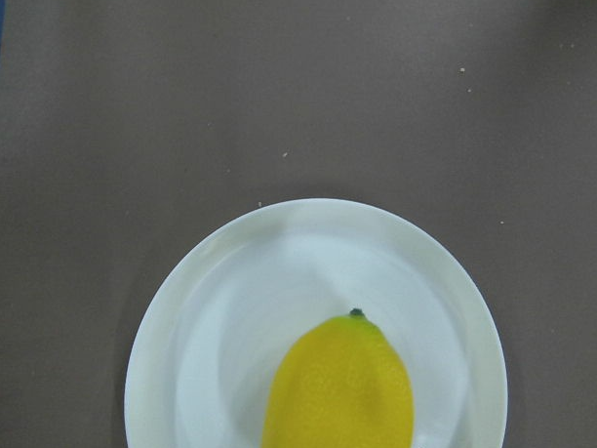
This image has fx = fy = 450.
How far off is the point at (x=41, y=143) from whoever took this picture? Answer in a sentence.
Relative to the camera, the point at (x=41, y=143) sits at a depth of 0.235 m.

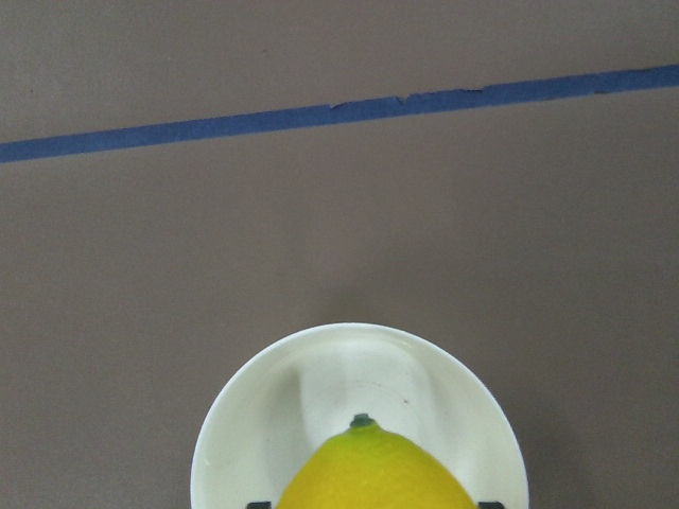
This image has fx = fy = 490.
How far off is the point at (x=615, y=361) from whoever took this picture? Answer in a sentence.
Relative to the camera, the point at (x=615, y=361) sits at a depth of 0.210 m.

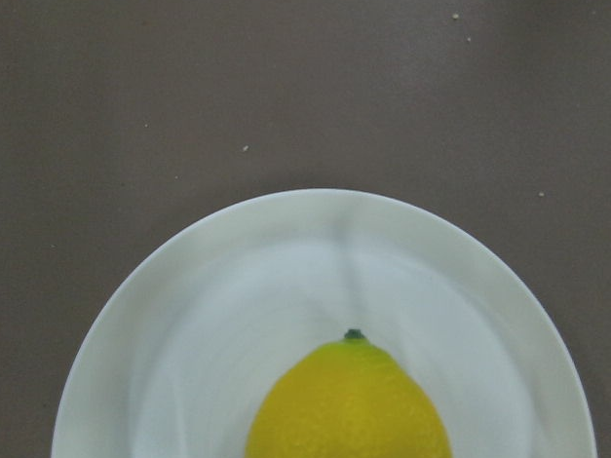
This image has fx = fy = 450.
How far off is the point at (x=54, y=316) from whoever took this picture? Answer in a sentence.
Relative to the camera, the point at (x=54, y=316) sits at a depth of 0.180 m.

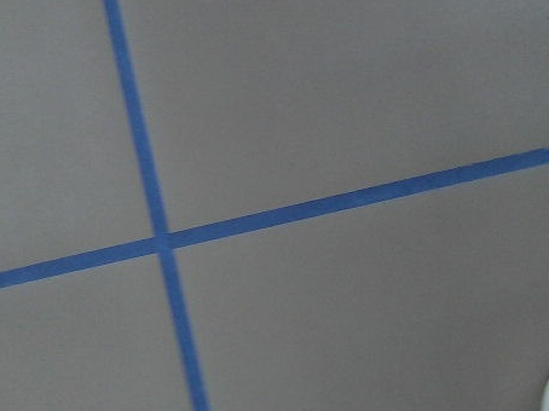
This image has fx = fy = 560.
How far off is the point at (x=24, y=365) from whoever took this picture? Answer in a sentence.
Relative to the camera, the point at (x=24, y=365) sits at a depth of 0.329 m.

